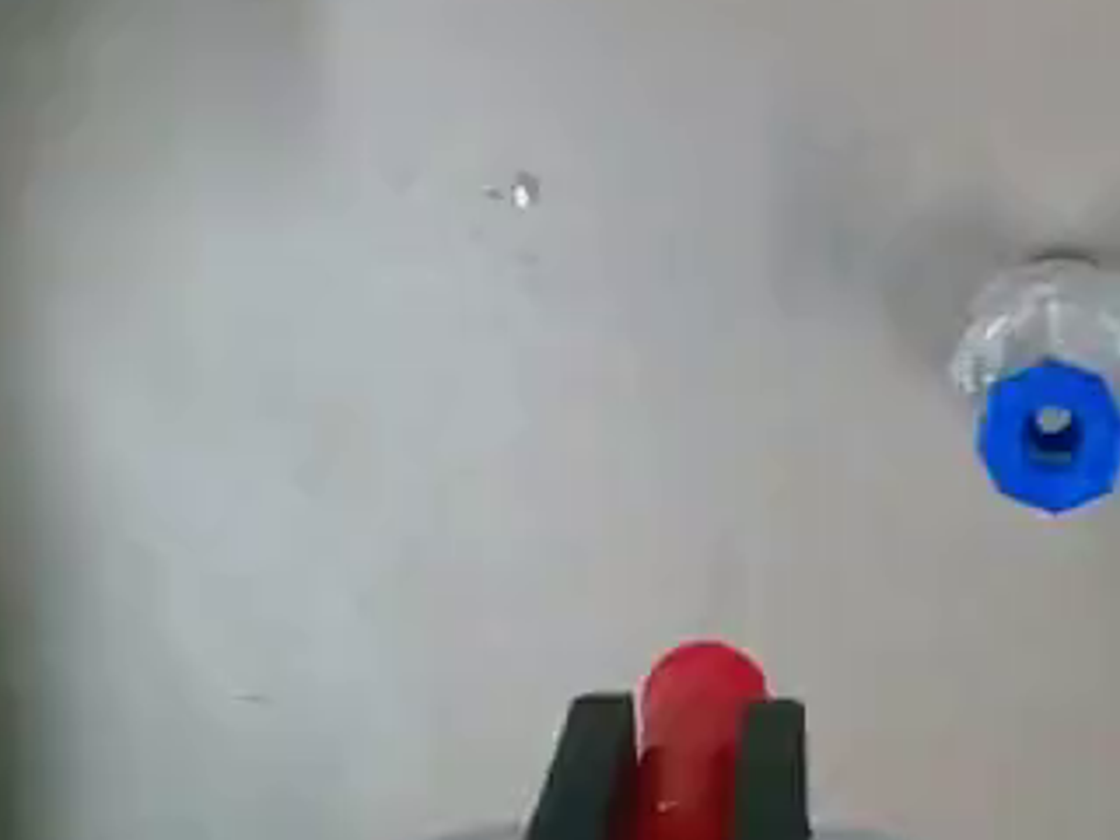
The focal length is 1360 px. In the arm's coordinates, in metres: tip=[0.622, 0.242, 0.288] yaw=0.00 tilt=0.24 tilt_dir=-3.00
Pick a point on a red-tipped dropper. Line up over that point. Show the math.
Red-tipped dropper: pixel (694, 789)
Where the gripper would land: (693, 764)
Error right in the picture ≈ 0.004 m
Error up in the picture ≈ 0.005 m
Picture right, in the arm's axes = (cos(yaw), sin(yaw)) = (cos(0.00), sin(0.00)) = (1.000, 0.000)
Picture up, in the arm's axes = (-sin(yaw), cos(yaw)) = (0.000, 1.000)
Move = error right × picture right + error up × picture up = 0.004 × (1.000, 0.000) + 0.005 × (0.000, 1.000) = (0.004, 0.005) m
Target = tip + move = (0.622, 0.242) + (0.004, 0.005) = (0.626, 0.247) m
Distance to move = √(0.004² + 0.005²) = 0.006 m
Lined up before moving (within 0.02 m)? 0.006 < 0.02, so yes
